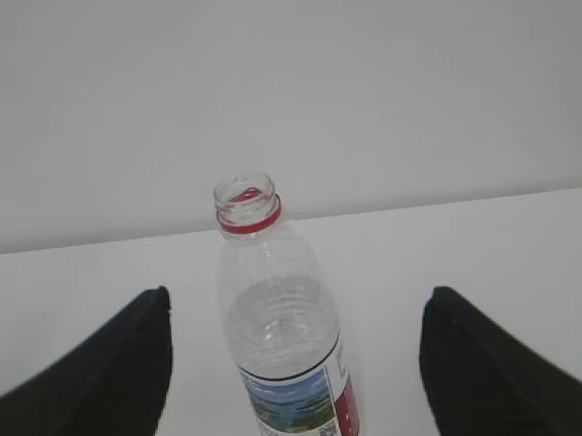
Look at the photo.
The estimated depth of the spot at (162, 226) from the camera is 0.627 m.
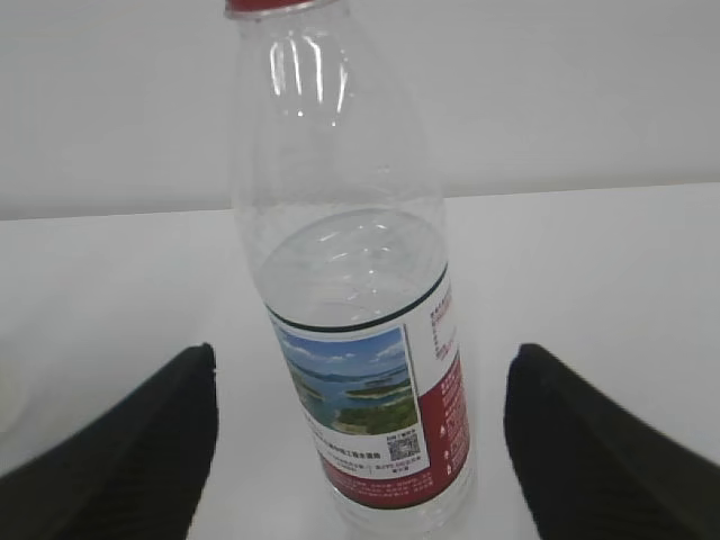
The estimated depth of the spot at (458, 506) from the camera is 0.224 m.
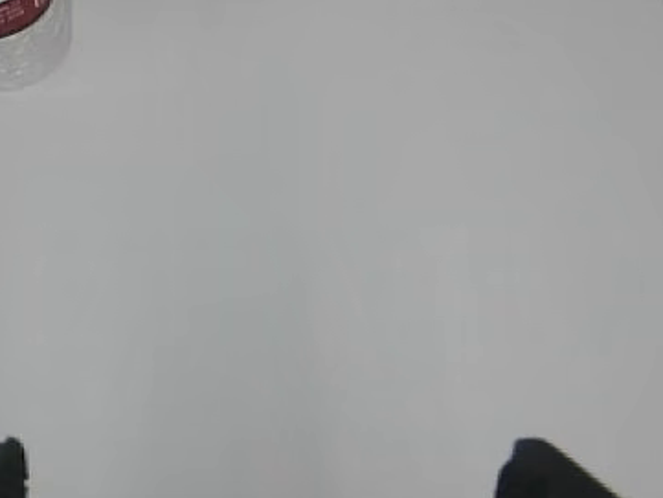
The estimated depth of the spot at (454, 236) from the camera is 0.394 m.
